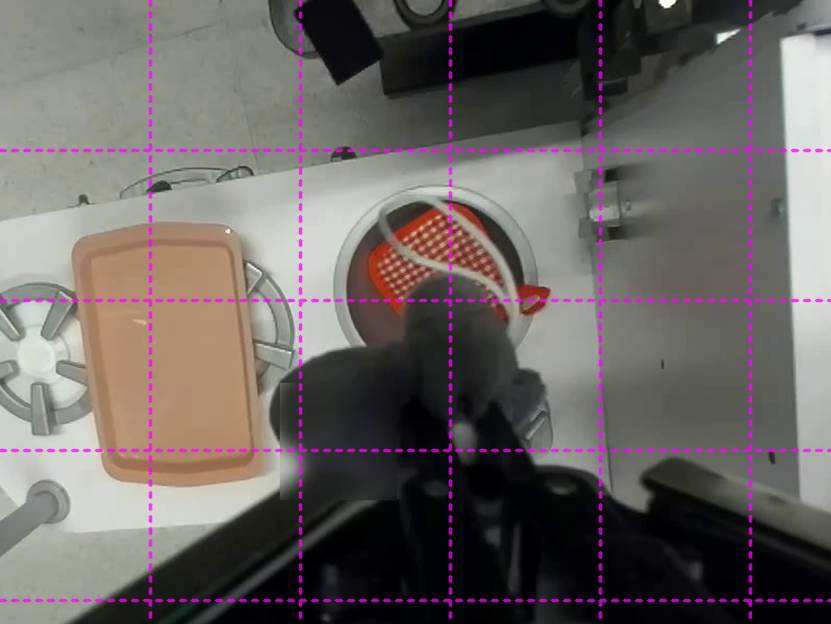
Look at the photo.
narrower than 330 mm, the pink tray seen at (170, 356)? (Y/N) Y
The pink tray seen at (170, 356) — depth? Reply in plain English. About 659 mm.
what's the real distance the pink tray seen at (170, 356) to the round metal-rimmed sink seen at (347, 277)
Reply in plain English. Straight line: 166 mm.
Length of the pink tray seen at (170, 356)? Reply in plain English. 226 mm end to end.
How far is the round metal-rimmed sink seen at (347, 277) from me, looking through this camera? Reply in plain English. I'd say 640 mm.
